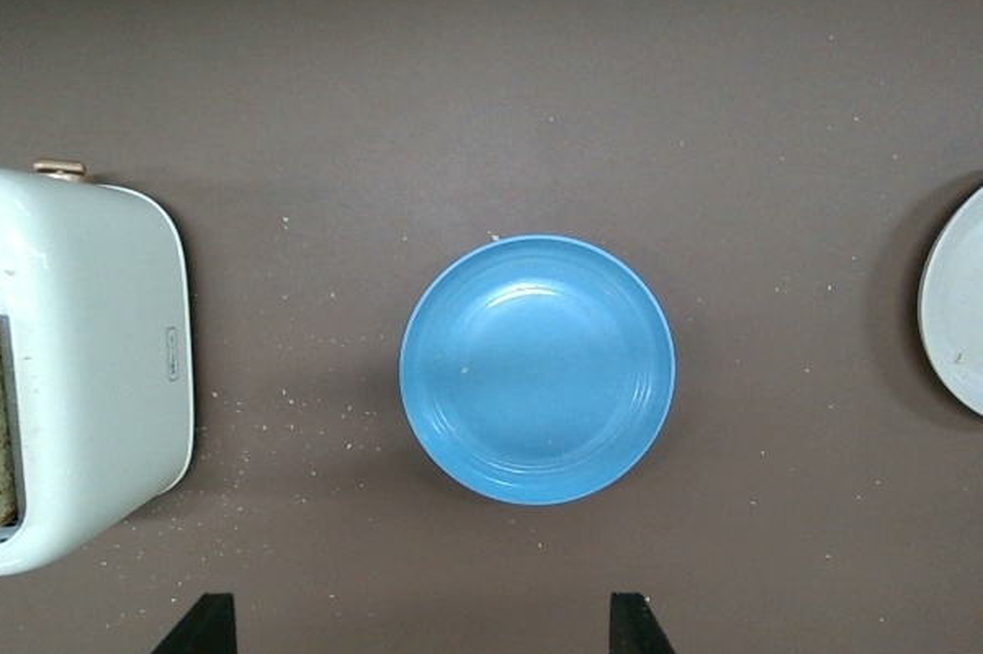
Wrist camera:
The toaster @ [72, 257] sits 287 mm from the gripper's fingertips.
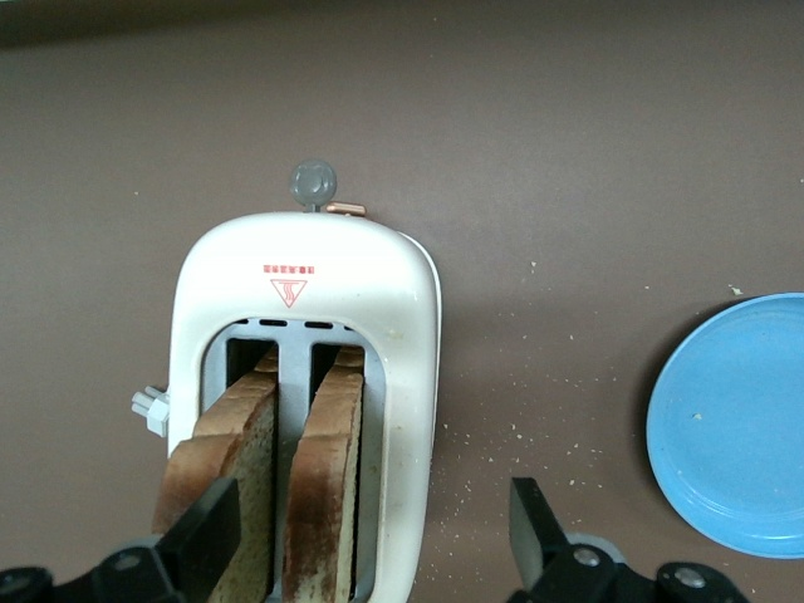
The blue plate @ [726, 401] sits 326 mm from the gripper's fingertips.
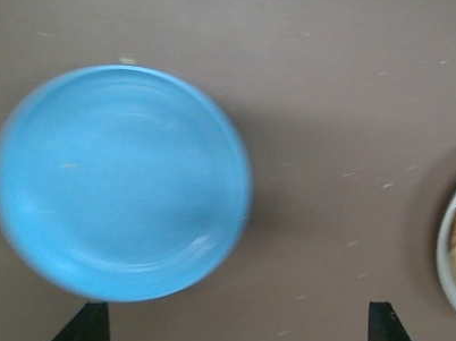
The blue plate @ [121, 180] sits 237 mm from the gripper's fingertips.
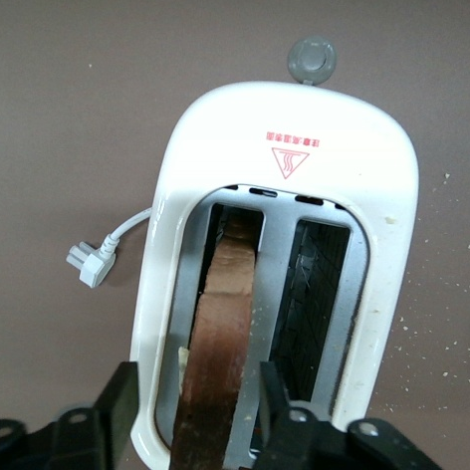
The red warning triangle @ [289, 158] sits 105 mm from the gripper's fingertips.
